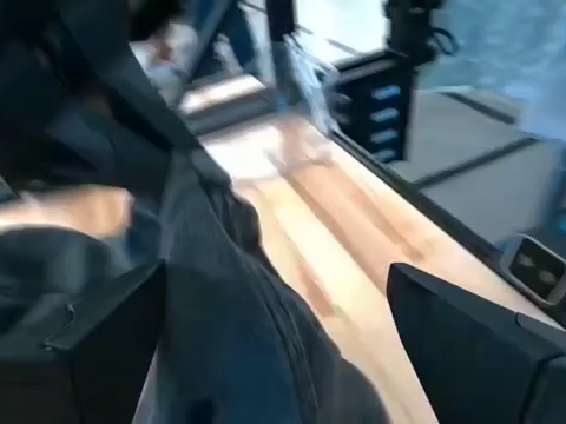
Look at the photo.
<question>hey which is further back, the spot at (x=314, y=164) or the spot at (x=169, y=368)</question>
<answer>The spot at (x=314, y=164)</answer>
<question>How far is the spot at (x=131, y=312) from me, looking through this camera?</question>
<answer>7.9 centimeters</answer>
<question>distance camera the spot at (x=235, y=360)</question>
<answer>11.1 centimeters</answer>
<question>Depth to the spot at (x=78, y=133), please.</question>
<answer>11.7 centimeters</answer>
